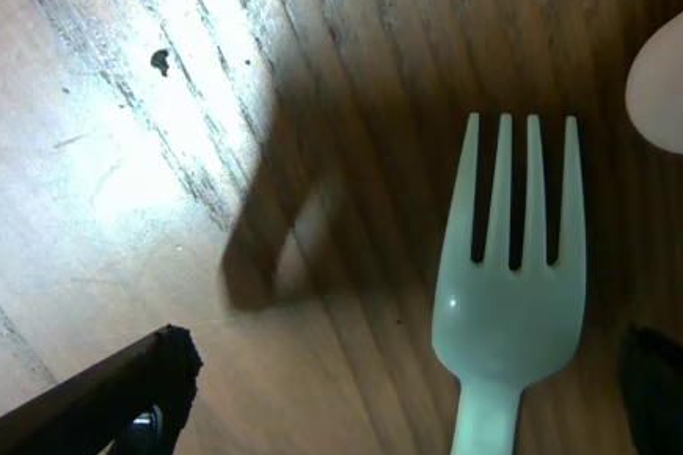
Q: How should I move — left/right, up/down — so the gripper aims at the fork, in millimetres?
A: 19 right / 14 up
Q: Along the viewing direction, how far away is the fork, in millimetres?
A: 85
